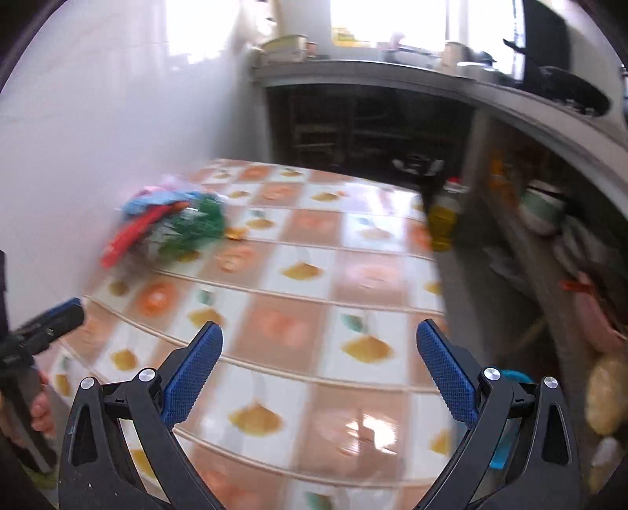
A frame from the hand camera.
**Is pixel column 478, row 385 nearer to the camera than pixel column 239, row 101, or the other way round?**
Pixel column 478, row 385.

**So how far away from us is pixel column 412, row 112 in this picture?**
109.4 cm.

**How far off is pixel column 419, row 178 from whoever took this picture?**
107.3 cm.

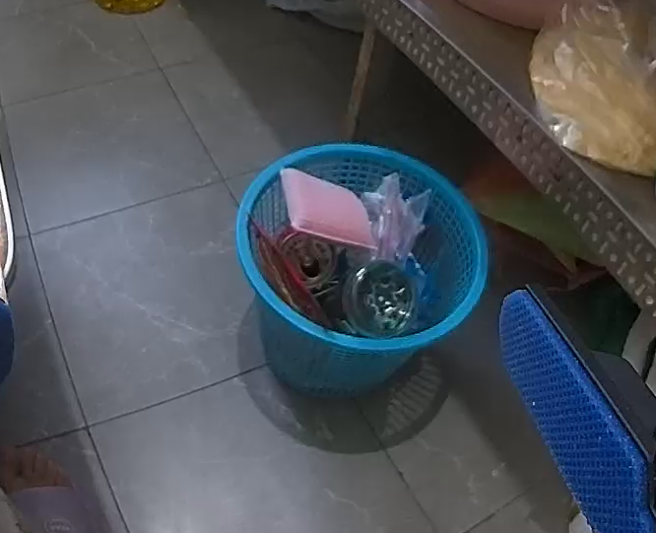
**Is pixel column 353, row 245 nearer to the camera than pixel column 232, row 267, or the other way round?**
Pixel column 353, row 245.

**So how far away from us is pixel column 207, row 85 in this picture?**
99.4 cm.

**How far off is pixel column 94, row 369 from whoever took this picture?**
67.0 cm.

